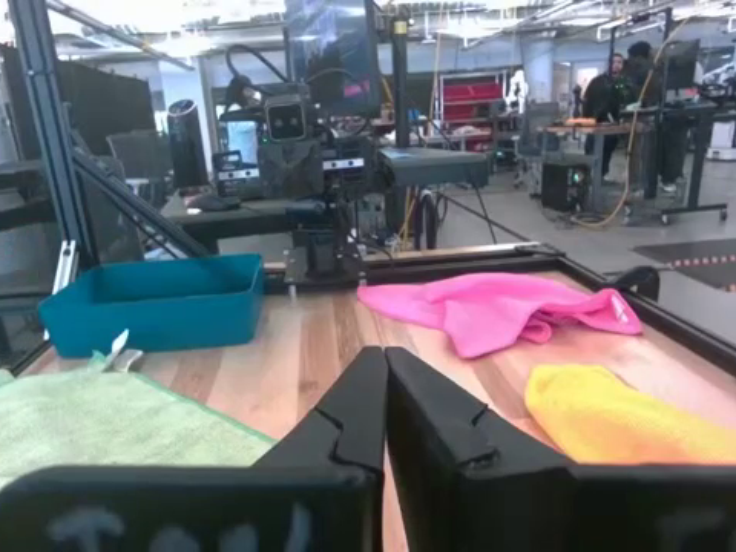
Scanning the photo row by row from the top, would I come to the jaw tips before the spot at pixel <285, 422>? Yes.
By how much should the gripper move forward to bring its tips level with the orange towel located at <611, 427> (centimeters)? 18.9 centimeters in the pointing direction.
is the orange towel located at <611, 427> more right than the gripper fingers yes
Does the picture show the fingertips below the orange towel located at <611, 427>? No.
